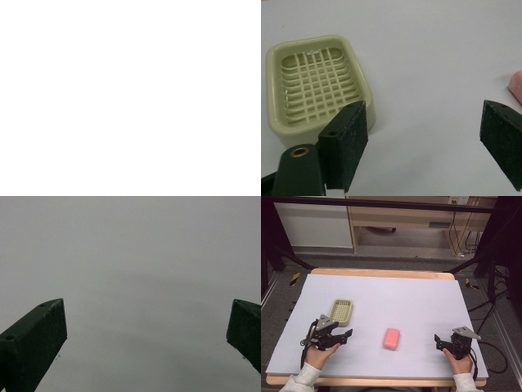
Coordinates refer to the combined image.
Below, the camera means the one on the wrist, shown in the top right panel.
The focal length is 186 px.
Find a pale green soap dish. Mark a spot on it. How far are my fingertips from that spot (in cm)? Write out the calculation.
Where the fingertips would meet: pixel (420, 114), depth ≈ 11.4 cm
Pale green soap dish: pixel (315, 83), depth ≈ 19.2 cm
Forward = object depth − fingertip depth = 19.2 − 11.4 = 7.8 cm
Right of the fingertips ≈ -10.2 cm
Down from the fingertips ≈ -2.8 cm
Straight-line distance = √(forward² + right² + down²) = √(7.8² + (-10.2)² + (-2.8)²) = 13.1 cm
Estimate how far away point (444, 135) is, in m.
0.19
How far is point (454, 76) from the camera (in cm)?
24.0
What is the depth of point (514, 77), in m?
0.22
